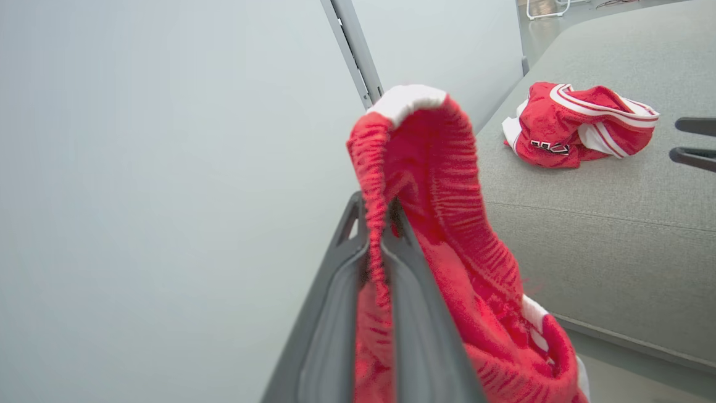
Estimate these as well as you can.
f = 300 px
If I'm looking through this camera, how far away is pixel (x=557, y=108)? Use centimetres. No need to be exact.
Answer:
42 cm
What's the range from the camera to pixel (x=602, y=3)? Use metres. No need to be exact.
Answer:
2.41 m
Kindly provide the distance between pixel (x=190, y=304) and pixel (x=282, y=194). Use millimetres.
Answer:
253 mm
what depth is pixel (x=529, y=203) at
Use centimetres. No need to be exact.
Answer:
47 cm
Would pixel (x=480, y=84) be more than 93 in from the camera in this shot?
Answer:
no
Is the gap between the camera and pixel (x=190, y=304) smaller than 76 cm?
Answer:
yes
